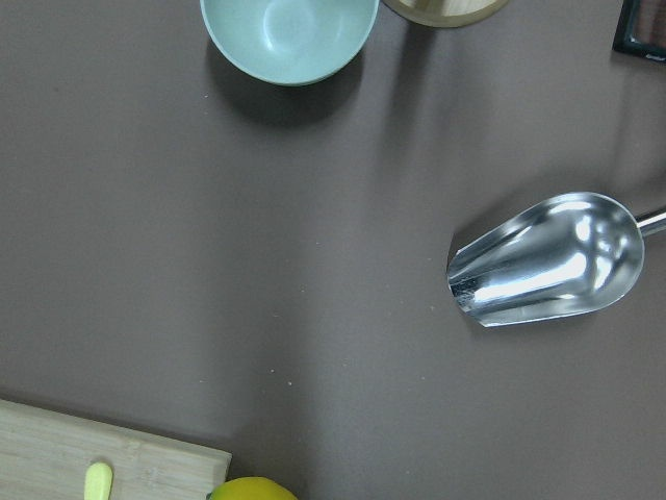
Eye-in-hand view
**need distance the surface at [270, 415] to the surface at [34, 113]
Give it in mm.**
around 338 mm

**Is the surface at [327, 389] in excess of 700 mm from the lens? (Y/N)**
N

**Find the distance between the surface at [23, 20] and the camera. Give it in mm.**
around 418 mm

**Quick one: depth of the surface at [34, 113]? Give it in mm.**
around 422 mm

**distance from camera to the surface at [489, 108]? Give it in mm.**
around 415 mm

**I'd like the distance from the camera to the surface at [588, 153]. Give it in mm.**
around 415 mm

